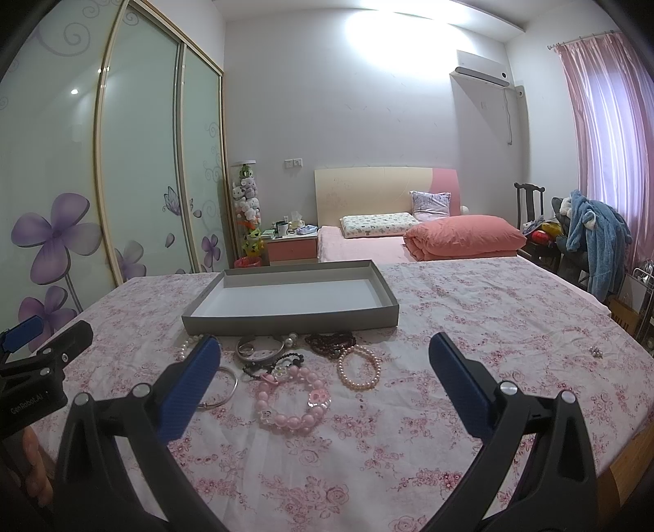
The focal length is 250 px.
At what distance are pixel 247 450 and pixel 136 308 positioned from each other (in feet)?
1.427

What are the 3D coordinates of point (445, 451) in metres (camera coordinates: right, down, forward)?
(0.102, 0.157, 0.152)

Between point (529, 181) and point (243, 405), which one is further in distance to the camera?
point (529, 181)

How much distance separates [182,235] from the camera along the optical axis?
1531 mm

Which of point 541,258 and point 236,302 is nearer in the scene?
point 236,302

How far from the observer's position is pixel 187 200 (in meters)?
1.523

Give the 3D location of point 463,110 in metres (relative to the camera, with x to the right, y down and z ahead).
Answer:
(1.513, -1.721, 2.061)

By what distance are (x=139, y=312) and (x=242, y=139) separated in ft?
7.445

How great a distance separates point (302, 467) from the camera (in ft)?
0.513

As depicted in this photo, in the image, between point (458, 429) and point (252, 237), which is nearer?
point (458, 429)

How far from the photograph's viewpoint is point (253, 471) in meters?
0.150

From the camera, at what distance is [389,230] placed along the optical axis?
1.969 m

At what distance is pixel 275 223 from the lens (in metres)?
2.434

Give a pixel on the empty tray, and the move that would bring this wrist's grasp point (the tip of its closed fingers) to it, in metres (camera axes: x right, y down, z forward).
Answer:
(285, 323), offset (-0.056, 0.042, 0.207)

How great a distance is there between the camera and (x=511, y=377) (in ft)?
0.686

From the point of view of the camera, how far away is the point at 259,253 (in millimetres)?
2310

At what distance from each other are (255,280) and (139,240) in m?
1.022

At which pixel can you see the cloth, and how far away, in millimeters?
(470, 327), 318 millimeters

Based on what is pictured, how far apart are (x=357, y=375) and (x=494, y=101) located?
11.016ft
